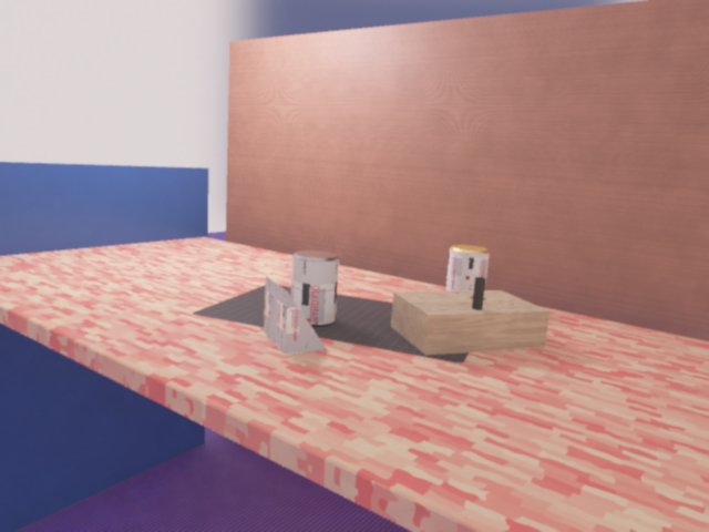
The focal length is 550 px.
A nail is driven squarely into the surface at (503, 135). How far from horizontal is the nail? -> approx. 0°
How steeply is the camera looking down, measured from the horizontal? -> approx. 11°
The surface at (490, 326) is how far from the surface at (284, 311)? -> approx. 0.297 m
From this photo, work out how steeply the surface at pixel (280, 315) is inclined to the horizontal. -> approx. 90°
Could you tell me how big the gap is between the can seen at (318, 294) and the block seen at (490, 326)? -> approx. 0.090 m
